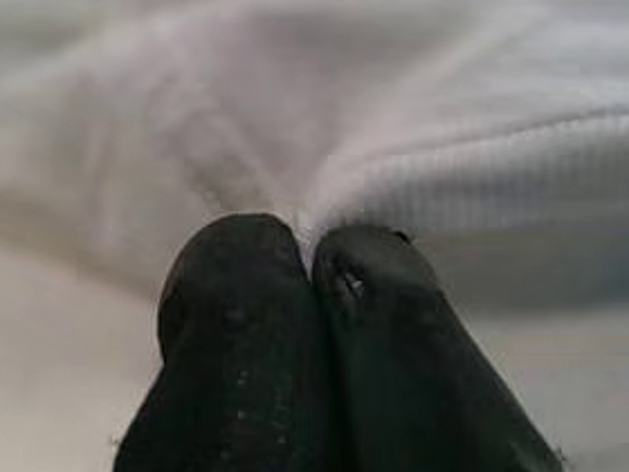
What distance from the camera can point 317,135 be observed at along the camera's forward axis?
0.11 metres

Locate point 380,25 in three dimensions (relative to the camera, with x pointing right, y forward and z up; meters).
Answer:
(0.008, 0.110, 0.025)

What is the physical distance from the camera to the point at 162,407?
70 mm

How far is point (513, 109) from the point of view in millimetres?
99

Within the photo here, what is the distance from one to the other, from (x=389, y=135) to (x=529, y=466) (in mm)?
45

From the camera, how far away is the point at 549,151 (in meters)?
0.09

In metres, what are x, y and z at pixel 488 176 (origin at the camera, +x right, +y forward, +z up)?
(0.018, 0.095, 0.006)

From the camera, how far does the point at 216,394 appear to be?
0.221ft

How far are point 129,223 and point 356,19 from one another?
3.9cm

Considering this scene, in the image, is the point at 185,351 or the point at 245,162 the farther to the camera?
the point at 245,162

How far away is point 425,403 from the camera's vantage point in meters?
0.07

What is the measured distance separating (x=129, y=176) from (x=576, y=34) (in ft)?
0.18

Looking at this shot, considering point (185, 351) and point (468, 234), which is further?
point (468, 234)

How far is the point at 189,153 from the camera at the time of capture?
4.41 inches

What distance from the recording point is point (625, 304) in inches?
4.24

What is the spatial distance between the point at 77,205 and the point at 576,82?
0.208 feet

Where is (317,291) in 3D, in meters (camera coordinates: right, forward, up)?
(0.000, 0.083, -0.005)

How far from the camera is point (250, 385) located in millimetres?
67

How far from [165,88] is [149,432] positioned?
0.184ft

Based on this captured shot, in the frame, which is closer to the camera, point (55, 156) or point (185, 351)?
point (185, 351)
